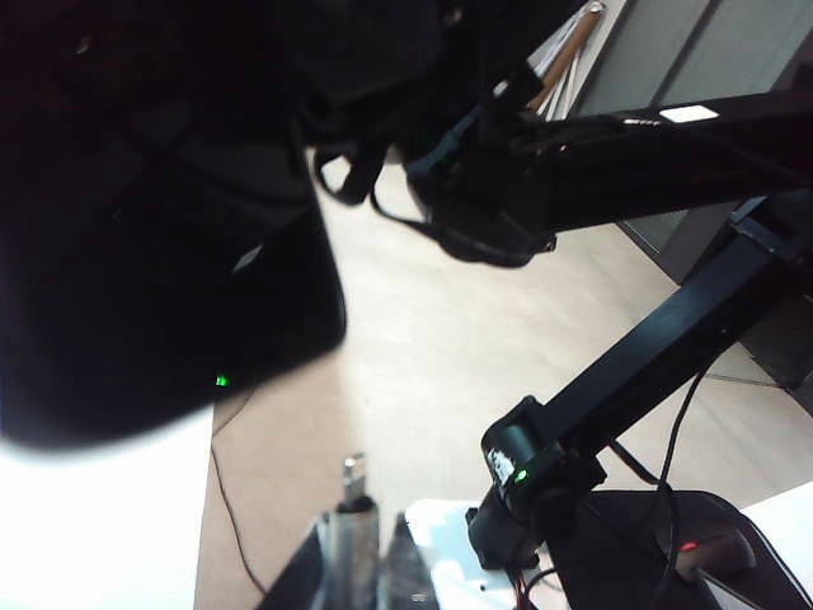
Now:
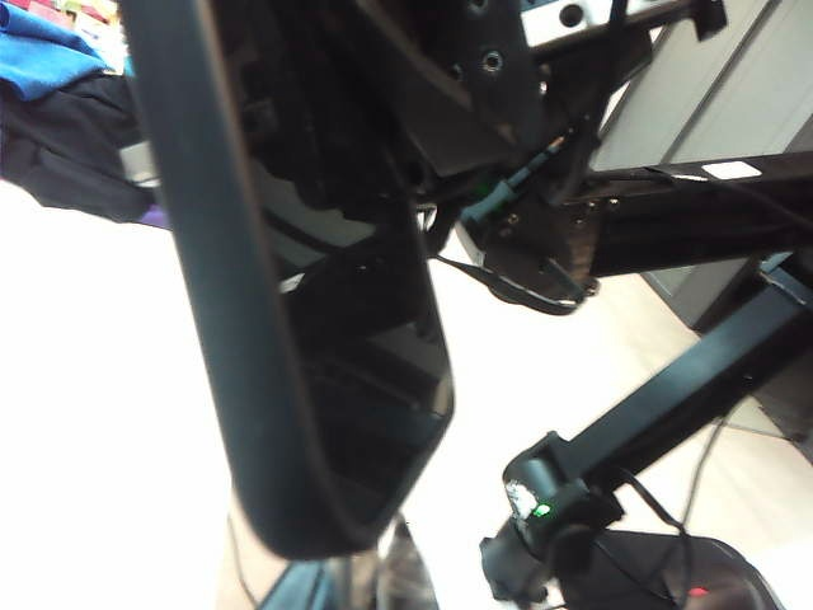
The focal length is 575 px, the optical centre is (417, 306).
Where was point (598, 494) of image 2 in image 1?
[577, 457]
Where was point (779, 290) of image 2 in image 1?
[748, 239]
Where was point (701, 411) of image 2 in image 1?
[680, 366]
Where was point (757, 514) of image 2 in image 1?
[754, 463]
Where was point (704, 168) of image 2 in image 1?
[661, 112]
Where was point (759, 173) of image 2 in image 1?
[715, 115]
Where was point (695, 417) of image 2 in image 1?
[674, 373]
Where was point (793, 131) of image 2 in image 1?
[772, 79]
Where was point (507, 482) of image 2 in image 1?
[487, 451]
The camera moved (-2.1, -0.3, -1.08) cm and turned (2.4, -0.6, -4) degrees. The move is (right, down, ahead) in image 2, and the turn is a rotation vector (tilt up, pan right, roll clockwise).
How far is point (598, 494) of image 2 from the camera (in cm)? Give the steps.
Same point in image 1: (577, 457)
Lens distortion: small
With the camera's turn undone = (577, 457) rotated by (-2.4, 0.6, 4) degrees = (574, 495)
Disparity in x = 574 - 598 = -24 px
Pixels from centre = 574 - 417 = 157 px
Depth = (focal length * move right - pixels from centre * move ahead) / disparity = (575 * (-2.1) - 157 * (-1.08)) / (-24) = (-1207.5 - (-169.56)) / (-24) = -1037.94 / (-24) = 43.2 cm
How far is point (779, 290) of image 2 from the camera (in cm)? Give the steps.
Same point in image 1: (748, 239)
Lens distortion: small
With the camera's turn undone = (748, 239) rotated by (-2.4, 0.6, 4) degrees = (758, 286)
Disparity in x = 758 - 779 = -21 px
Pixels from centre = 758 - 417 = 341 px
Depth = (focal length * move right - pixels from centre * move ahead) / disparity = (575 * (-2.1) - 341 * (-1.08)) / (-21) = (-1207.5 - (-368.28)) / (-21) = -839.22 / (-21) = 40.0 cm
